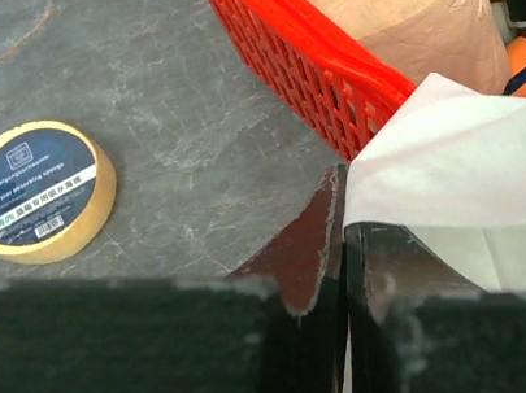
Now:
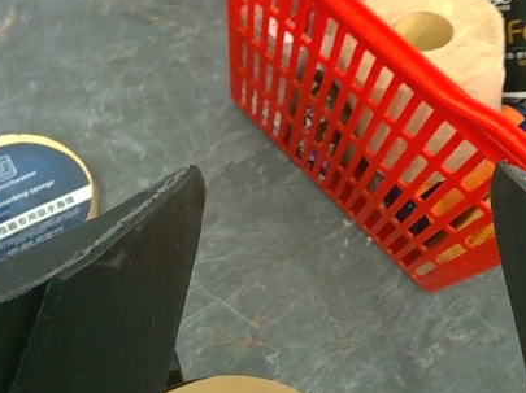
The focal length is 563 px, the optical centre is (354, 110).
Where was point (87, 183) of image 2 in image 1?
[93, 162]
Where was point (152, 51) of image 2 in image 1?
[173, 23]
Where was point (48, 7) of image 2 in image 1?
out of view
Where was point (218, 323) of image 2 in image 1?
hidden
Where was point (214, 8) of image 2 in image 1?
out of view
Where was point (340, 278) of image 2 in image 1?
hidden
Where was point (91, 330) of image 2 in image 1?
on the gripper
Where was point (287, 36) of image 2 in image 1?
out of view
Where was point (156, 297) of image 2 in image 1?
on the gripper
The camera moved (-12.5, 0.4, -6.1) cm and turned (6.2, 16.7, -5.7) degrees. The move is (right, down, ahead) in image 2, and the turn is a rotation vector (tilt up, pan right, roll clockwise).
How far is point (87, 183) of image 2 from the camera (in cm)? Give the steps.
Same point in image 1: (93, 162)
Lens distortion: small
Without the rotation = (93, 162) rotated by (-6.2, -16.7, 5.7) degrees = (-161, 201)
Disparity in x = -161 − 87 = -248 px
Pixels from centre = -161 − 354 = -515 px
Depth = (focal length × move right − pixels from centre × move ahead) / disparity = (563 × (-12.5) − (-515) × (-6.1)) / (-248) = (-7037.5 − 3141.5) / (-248) = -10179 / (-248) = 41.0 cm
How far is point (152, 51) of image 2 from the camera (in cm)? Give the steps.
Same point in image 1: (173, 23)
Lens distortion: small
Without the rotation = (173, 23) rotated by (-6.2, -16.7, 5.7) degrees = (-20, 48)
Disparity in x = -20 − 152 = -172 px
Pixels from centre = -20 − 354 = -374 px
Depth = (focal length × move right − pixels from centre × move ahead) / disparity = (563 × (-12.5) − (-374) × (-6.1)) / (-172) = (-7037.5 − 2281.4) / (-172) = -9318.9 / (-172) = 54.2 cm
